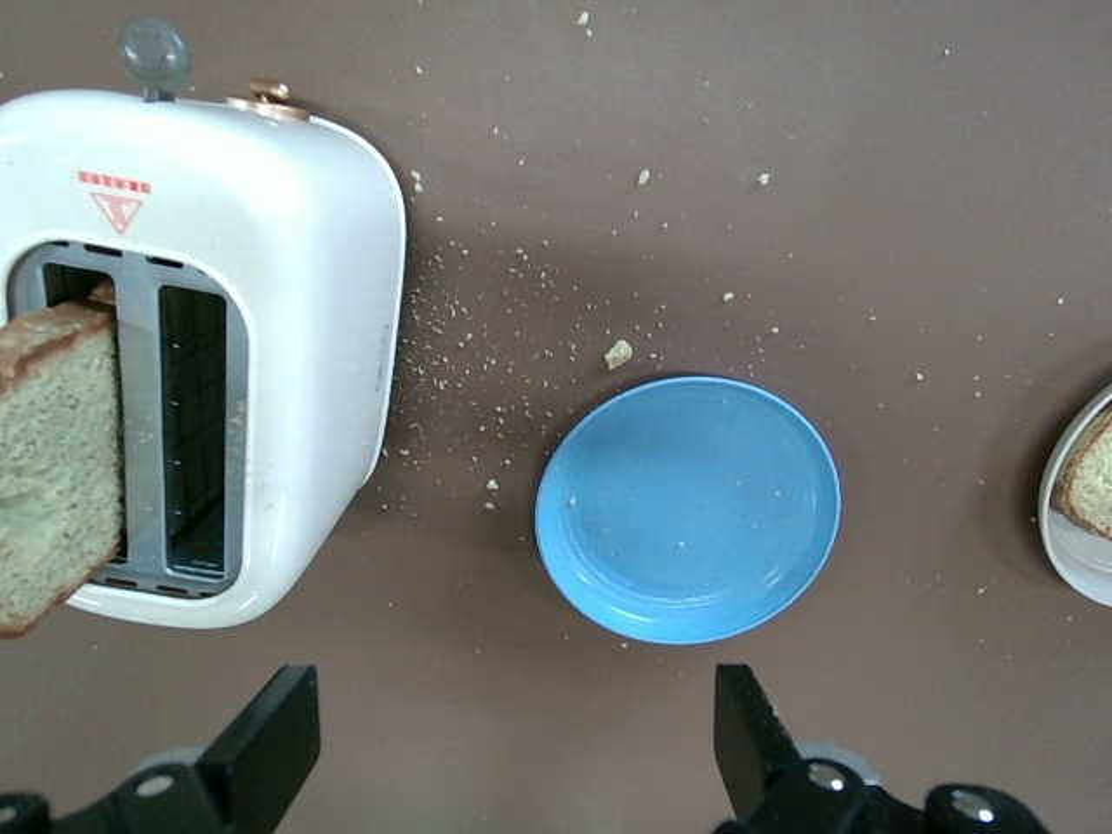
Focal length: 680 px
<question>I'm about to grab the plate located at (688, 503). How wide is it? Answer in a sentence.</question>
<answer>The plate located at (688, 503) has a width of 19.8 centimeters.</answer>
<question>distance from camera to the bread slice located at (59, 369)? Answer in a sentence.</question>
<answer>From the lens, the bread slice located at (59, 369) is about 23.2 centimeters away.</answer>
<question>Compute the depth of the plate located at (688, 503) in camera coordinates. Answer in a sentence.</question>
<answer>From the viewpoint of this photo, the plate located at (688, 503) is 45.2 centimeters away.</answer>
